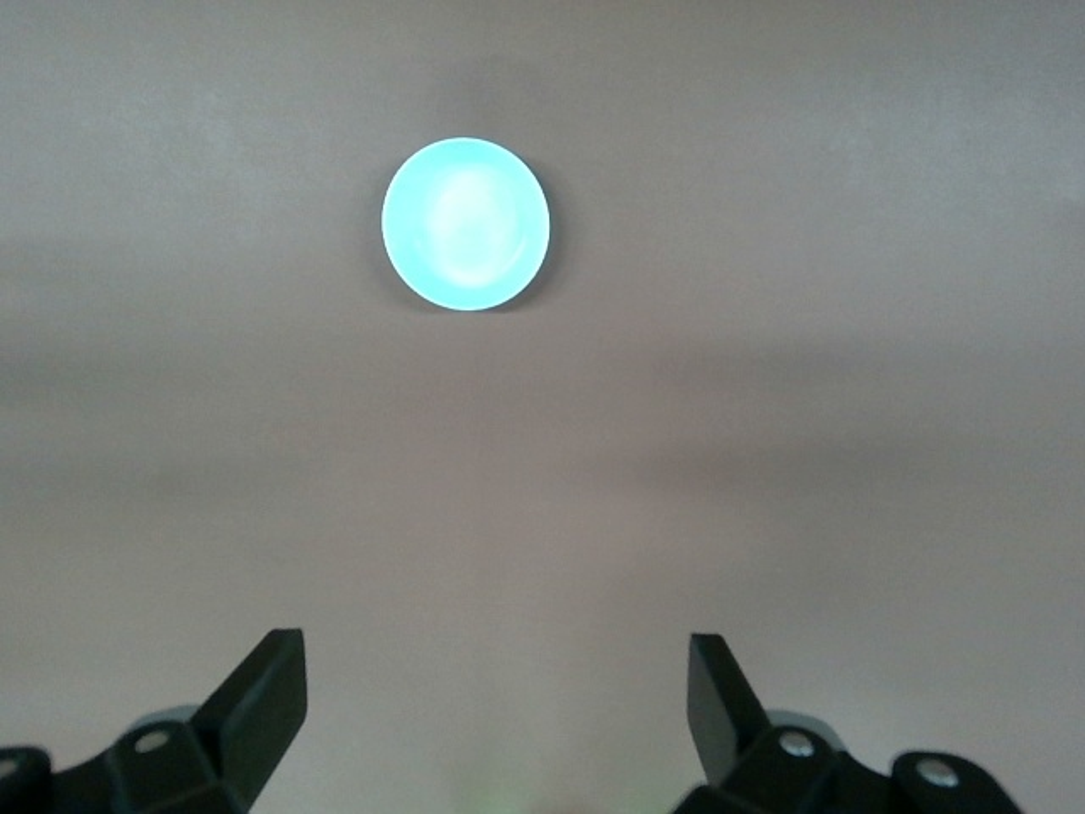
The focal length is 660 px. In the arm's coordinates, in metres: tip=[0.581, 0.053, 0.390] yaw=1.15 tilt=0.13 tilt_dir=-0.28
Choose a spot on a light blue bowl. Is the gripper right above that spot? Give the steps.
Light blue bowl: pixel (465, 219)
Where the gripper would land: (519, 366)
Error right in the picture ≈ -0.039 m
Error up in the picture ≈ 0.117 m
Picture right, in the arm's axes = (cos(yaw), sin(yaw)) = (cos(1.15), sin(1.15)) = (0.408, 0.913)
Picture up, in the arm's axes = (-sin(yaw), cos(yaw)) = (-0.913, 0.408)
Move = error right · picture right + error up · picture up = -0.039 · (0.408, 0.913) + 0.117 · (-0.913, 0.408) = (-0.123, 0.012) m
New position = tip + move = (0.581, 0.053) + (-0.123, 0.012) = (0.458, 0.065) m
Length of the move = √((-0.123)² + 0.012²) = 0.124 m
Lined up (within 0.02 m)? 0.124 ≥ 0.02, so no
